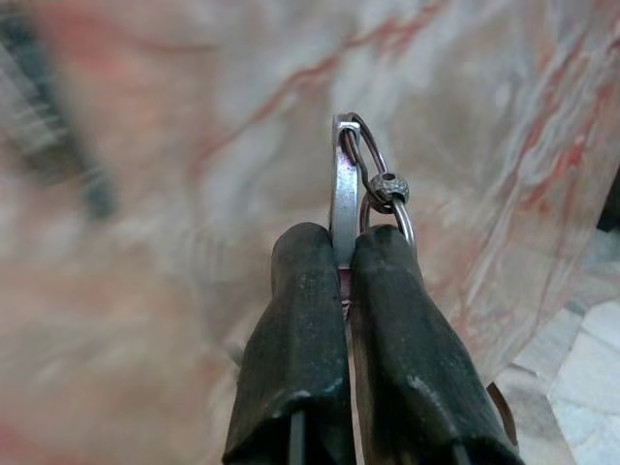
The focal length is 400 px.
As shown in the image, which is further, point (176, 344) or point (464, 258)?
point (464, 258)

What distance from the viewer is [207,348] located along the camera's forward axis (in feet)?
0.75

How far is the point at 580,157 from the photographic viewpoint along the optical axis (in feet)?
1.61

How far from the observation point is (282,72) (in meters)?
0.18

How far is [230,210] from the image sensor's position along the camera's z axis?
7.73 inches

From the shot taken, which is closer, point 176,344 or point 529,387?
point 176,344

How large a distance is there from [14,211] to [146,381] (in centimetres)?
11.4

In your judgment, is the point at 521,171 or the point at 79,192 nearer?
the point at 79,192

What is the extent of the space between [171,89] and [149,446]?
203mm

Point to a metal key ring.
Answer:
[346,184]

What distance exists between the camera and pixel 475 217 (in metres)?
0.37

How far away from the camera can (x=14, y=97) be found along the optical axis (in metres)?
0.12

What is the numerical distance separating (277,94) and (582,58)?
0.35 metres

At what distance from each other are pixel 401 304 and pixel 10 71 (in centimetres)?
13.7

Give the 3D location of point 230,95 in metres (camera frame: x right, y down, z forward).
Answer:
(-0.036, -0.061, 0.170)

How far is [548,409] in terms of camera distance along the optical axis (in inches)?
34.23

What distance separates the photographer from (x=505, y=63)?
0.29 metres

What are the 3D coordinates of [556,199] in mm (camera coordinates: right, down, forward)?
(307, -45, 494)
